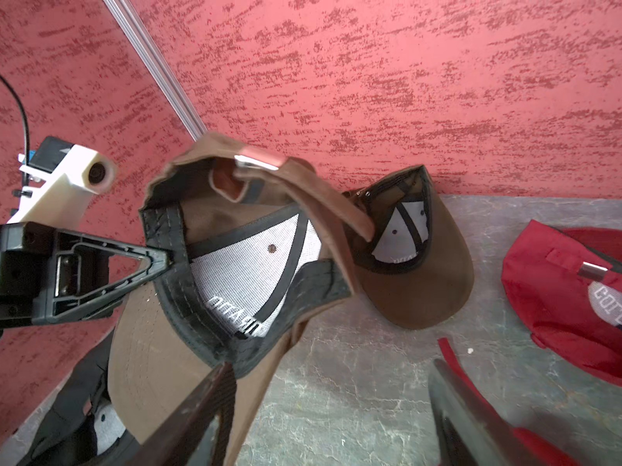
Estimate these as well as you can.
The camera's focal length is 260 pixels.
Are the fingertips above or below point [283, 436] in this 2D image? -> above
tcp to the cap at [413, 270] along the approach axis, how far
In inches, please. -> 10 inches
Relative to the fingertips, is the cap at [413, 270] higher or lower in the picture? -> higher
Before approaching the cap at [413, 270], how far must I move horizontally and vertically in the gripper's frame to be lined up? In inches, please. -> right: 5 inches, then down: 5 inches
